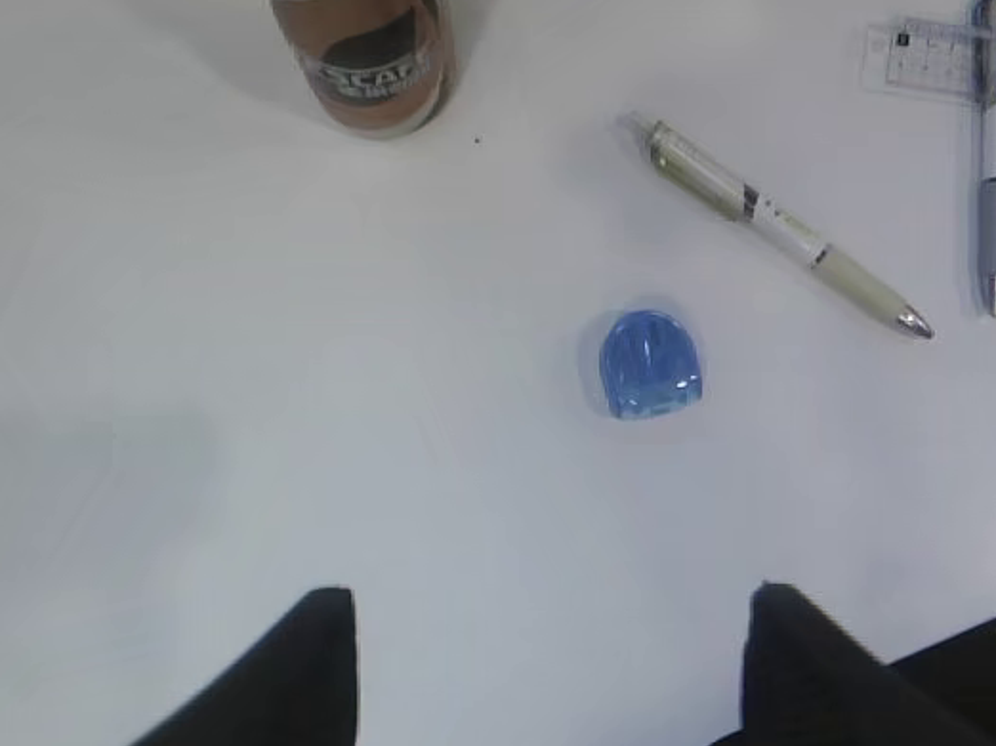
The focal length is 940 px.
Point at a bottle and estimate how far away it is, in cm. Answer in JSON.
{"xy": [369, 41], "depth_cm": 30.1}
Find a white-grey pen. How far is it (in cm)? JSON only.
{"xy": [699, 174], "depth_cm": 37.3}
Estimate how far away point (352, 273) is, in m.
0.376
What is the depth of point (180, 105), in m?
0.381
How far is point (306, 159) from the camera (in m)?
0.380
